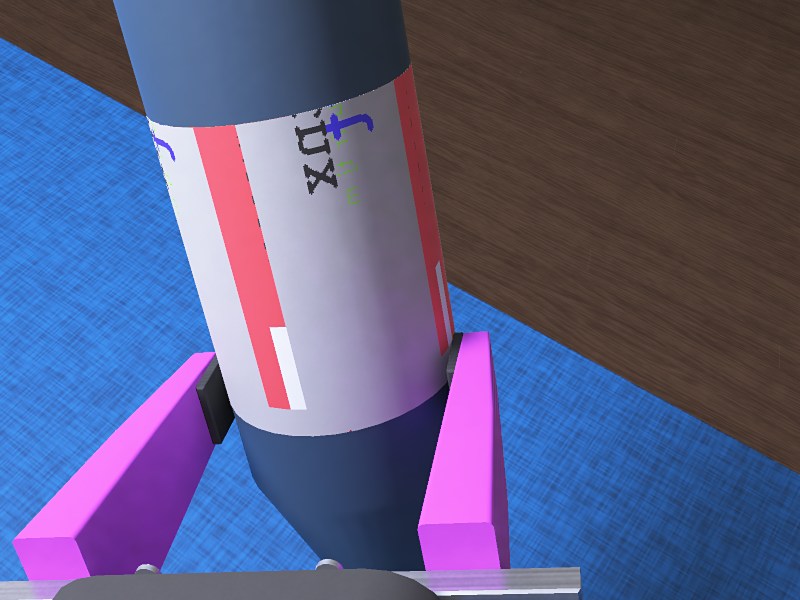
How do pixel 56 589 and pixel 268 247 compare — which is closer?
pixel 56 589

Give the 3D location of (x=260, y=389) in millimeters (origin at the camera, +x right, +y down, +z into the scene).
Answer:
(-32, 21, 222)

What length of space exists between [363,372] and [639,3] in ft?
6.221

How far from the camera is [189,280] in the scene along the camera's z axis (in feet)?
1.672

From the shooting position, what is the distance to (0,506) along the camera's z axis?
1.419 ft

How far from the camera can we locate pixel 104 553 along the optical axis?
0.620ft

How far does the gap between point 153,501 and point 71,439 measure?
263 mm

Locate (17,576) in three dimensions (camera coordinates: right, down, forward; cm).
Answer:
(-16.4, 11.9, 41.3)

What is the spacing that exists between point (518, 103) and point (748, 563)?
142.6 centimetres

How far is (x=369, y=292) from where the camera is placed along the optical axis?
21.0 centimetres

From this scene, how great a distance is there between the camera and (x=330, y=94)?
0.626 feet

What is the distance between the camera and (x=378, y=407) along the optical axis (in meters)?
0.222

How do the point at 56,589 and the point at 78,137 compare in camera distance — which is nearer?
the point at 56,589

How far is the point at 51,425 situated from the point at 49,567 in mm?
291

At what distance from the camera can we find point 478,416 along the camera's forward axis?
197 mm

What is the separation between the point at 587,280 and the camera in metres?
1.519

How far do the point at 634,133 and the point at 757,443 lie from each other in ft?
2.051

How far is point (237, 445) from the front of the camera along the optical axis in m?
0.452

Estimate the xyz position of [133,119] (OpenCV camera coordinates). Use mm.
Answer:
(-161, -109, 583)

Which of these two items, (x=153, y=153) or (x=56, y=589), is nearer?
(x=56, y=589)

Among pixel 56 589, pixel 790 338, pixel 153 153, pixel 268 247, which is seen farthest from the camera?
pixel 790 338

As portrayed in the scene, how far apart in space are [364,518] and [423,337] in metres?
0.048

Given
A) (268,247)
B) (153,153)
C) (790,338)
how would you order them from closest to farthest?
(268,247) < (153,153) < (790,338)
